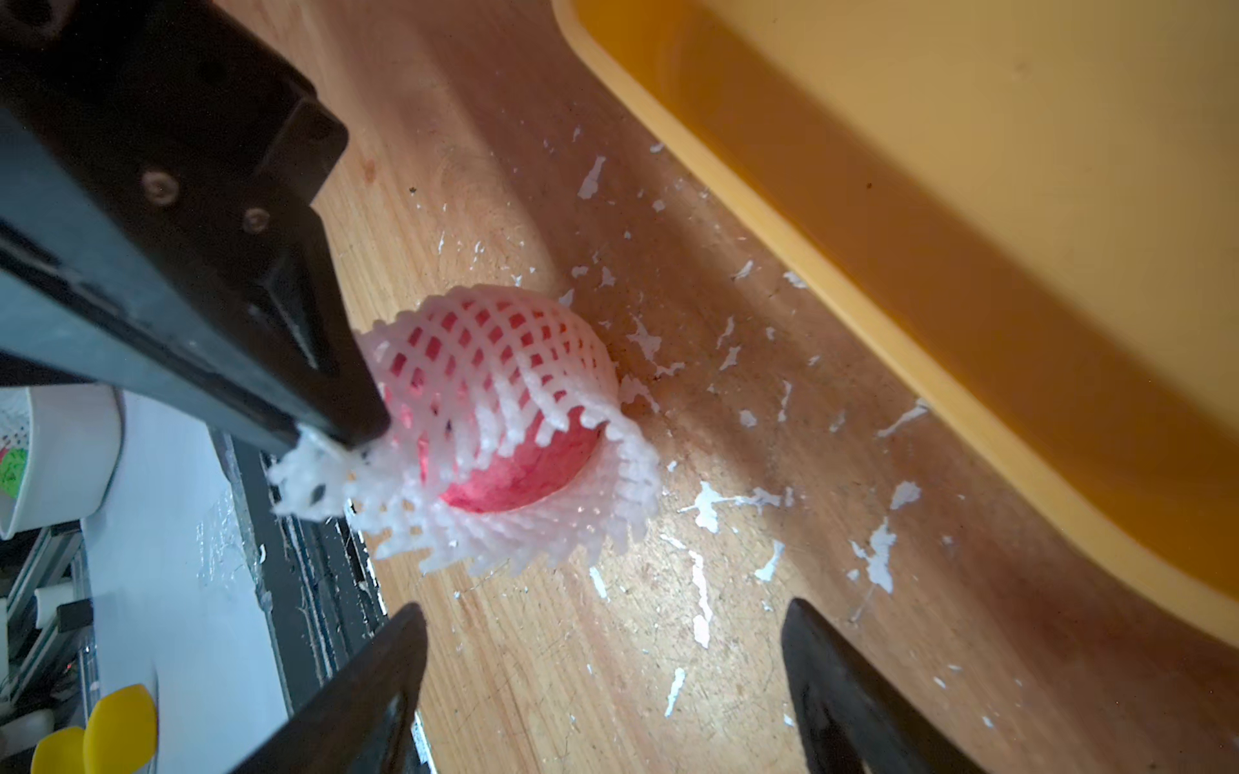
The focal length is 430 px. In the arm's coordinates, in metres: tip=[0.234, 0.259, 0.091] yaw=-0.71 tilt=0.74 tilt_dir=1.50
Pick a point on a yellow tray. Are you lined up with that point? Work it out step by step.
Yellow tray: at (978, 162)
Going straight down, the gripper lands at: (707, 543)
Error right in the picture ≈ 0.085 m
Error up in the picture ≈ 0.114 m
Picture right, in the arm's axes = (cos(yaw), sin(yaw)) = (cos(-0.71), sin(-0.71)) = (0.758, -0.652)
Picture up, in the arm's axes = (-sin(yaw), cos(yaw)) = (0.652, 0.758)
Move = error right × picture right + error up × picture up = 0.085 × (0.758, -0.652) + 0.114 × (0.652, 0.758) = (0.139, 0.031) m
New position = tip + move = (0.234, 0.259) + (0.139, 0.031) = (0.373, 0.290) m
Length of the move = √(0.139² + 0.031²) = 0.142 m
Lined up (within 0.02 m)? 0.142 ≥ 0.02, so no
